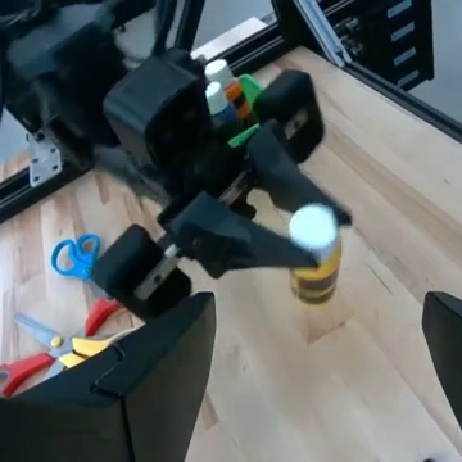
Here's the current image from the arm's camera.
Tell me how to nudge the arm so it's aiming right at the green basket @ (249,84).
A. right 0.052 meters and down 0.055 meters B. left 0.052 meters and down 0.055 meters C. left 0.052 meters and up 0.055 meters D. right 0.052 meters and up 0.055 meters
C. left 0.052 meters and up 0.055 meters
